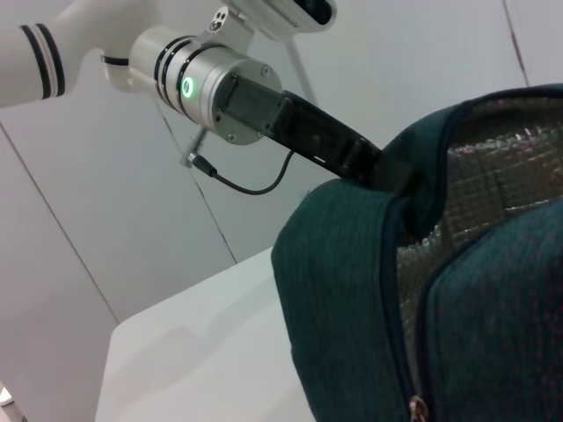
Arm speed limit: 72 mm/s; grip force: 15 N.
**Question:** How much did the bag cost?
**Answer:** I can't tell the bag's price from the photo.

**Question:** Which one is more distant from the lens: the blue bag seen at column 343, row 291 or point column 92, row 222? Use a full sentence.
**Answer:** In this photo, of the blue bag seen at column 343, row 291 and point column 92, row 222, the more distant one is point column 92, row 222.

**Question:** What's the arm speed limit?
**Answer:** The arm speed limit is 72 mm/s.

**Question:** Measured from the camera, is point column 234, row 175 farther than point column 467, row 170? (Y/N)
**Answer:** Y

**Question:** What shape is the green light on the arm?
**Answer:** A round ring

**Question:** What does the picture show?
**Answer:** A white robot arm with a black gripper is at the edge of an open teal fabric bag with a silvery lining, on a white table.

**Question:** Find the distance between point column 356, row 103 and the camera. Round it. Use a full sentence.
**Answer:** The camera is separated from point column 356, row 103 by 3 ft.

